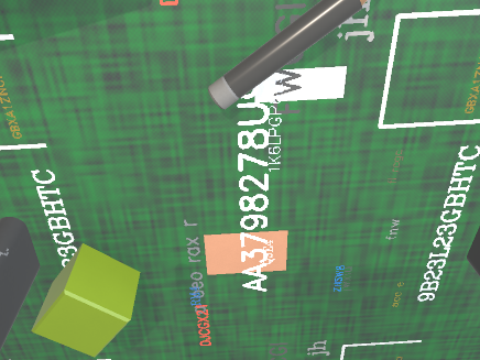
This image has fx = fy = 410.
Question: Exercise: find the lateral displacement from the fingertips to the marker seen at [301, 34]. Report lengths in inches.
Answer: 1 inch right

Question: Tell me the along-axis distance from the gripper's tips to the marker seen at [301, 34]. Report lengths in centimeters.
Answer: 8 centimeters

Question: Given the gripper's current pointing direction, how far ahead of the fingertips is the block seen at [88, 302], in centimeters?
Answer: 5 centimeters

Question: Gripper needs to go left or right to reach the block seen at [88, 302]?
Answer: left

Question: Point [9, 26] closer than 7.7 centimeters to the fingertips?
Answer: no

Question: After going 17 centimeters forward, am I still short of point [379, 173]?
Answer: no

